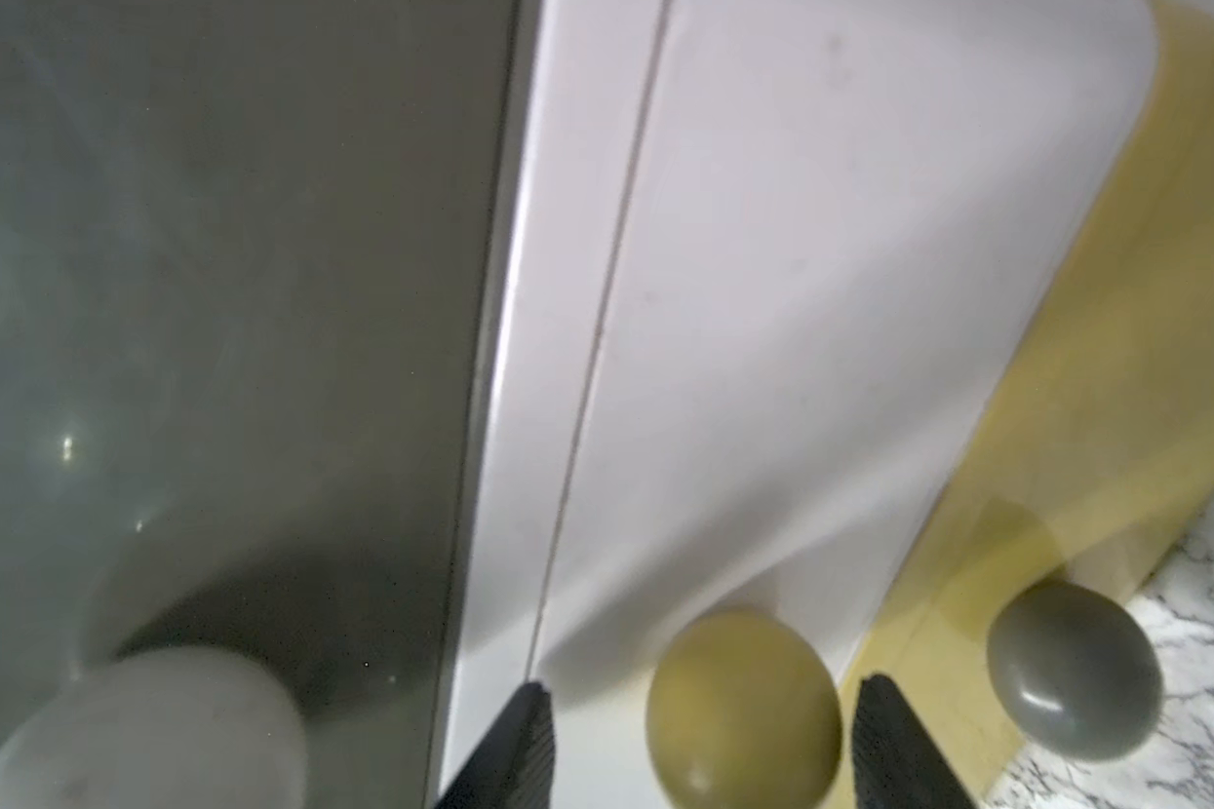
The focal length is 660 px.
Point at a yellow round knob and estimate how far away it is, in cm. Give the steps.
Position in the image: (741, 698)
Endpoints: (650, 758), (836, 696)
Apparent size = sqrt((836 - 650)^2 + (758 - 696)^2) = 196 px
Physical size ≈ 2.6 cm
Distance = focal length * physical size / apparent size = 660 * 2.6 / 196 = 8.8 cm
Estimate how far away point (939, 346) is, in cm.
8.7
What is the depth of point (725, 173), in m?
0.063
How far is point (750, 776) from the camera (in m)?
0.083
